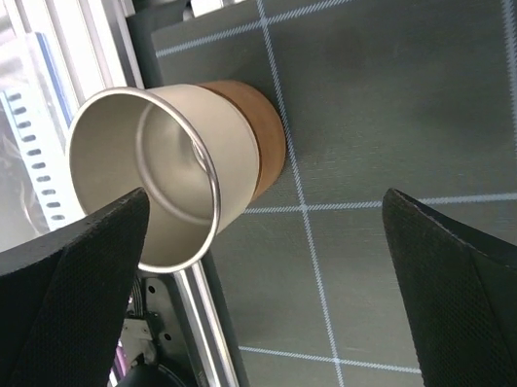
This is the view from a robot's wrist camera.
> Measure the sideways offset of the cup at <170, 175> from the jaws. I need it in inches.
That's 2.1 in to the left.
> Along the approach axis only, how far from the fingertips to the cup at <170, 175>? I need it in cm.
Around 4.8 cm to go.
